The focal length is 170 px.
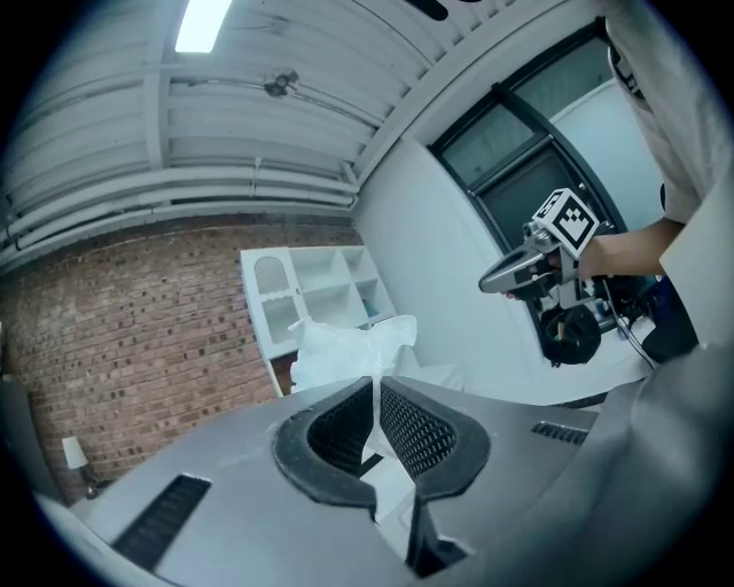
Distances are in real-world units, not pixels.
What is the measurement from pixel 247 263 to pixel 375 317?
934 mm

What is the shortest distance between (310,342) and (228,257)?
1.45 meters

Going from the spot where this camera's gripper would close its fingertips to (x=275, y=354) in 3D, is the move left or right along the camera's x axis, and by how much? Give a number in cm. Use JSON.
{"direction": "left", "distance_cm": 49.4}

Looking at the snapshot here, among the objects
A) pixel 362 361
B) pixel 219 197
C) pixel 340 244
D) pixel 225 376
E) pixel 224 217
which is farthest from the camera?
pixel 340 244

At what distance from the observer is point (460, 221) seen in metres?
1.16

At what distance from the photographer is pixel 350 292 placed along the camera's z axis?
1.33 meters

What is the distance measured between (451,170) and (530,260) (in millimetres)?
1688

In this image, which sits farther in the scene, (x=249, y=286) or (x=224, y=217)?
(x=224, y=217)

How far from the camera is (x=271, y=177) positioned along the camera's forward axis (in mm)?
1081

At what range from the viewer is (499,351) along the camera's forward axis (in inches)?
42.34

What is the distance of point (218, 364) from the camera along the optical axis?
32.86 inches

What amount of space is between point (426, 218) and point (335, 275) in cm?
90.3

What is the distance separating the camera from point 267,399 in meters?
0.92

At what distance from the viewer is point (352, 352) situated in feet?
0.39

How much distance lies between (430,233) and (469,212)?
1.147 feet

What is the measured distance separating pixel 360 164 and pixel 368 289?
136.0 centimetres

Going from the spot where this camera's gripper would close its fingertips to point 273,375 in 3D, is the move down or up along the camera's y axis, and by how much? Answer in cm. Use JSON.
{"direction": "down", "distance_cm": 37.9}

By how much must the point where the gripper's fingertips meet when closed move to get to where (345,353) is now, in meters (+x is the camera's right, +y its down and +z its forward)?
(-0.025, -0.009, 0.010)

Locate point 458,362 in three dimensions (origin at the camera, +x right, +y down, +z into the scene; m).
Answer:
(0.744, 0.602, 1.312)

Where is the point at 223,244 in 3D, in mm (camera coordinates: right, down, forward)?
(-1149, -368, 1099)

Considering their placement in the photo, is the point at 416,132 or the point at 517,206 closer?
the point at 517,206

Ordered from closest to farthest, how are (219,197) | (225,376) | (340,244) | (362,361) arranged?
(362,361)
(225,376)
(219,197)
(340,244)

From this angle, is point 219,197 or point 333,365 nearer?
point 333,365

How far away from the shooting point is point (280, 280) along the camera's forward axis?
3.235 ft

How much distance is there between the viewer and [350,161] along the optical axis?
1631 mm

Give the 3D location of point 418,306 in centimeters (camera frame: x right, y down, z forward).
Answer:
(43.7, 13.7, 153.6)

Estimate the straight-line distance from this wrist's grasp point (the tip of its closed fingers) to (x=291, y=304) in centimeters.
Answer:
97.8
